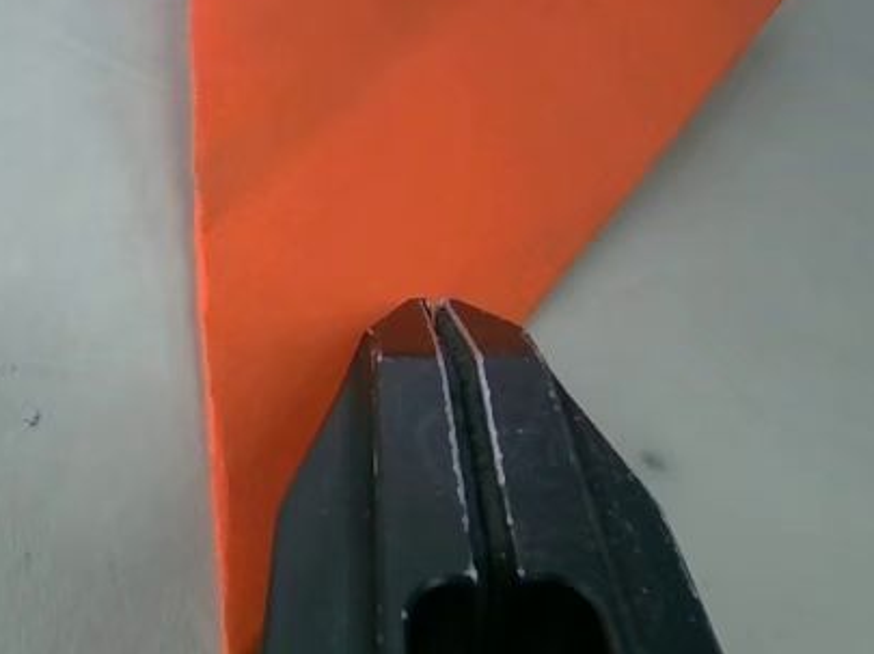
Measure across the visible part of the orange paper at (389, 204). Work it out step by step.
Actual size ~ 5.8 cm
Opposite edges: (193, 46), (525, 314)
Apparent size = sqrt((525 - 193)**2 + (314 - 46)**2) = 427 px
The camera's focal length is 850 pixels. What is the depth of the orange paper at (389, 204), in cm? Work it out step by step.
Distance = focal length * actual size / apparent size = 850 * 5.8 / 427 = 11.5 cm
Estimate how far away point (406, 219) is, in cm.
10.9
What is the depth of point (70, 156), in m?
0.11
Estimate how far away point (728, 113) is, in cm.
13.9
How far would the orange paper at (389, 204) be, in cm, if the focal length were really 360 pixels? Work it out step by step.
Distance = focal length * actual size / apparent size = 360 * 5.8 / 427 = 4.9 cm
